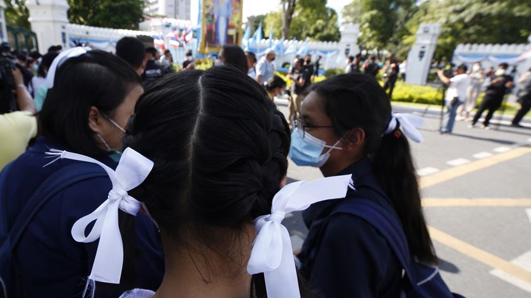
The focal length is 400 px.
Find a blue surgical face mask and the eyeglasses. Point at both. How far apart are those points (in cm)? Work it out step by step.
Blue surgical face mask: pixel (309, 149), depth ≈ 82.9 cm
Eyeglasses: pixel (308, 126), depth ≈ 80.4 cm
Offset in the image plane ≈ 4.8 cm
Depth offset = 82.9 − 80.4 = 2.5 cm
Straight-line distance = √(offset in the image plane² + depth offset²) = √(4.8² + 2.5²) = 5.4 cm
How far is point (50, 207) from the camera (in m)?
0.534
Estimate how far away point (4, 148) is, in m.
0.826
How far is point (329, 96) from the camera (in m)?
0.758
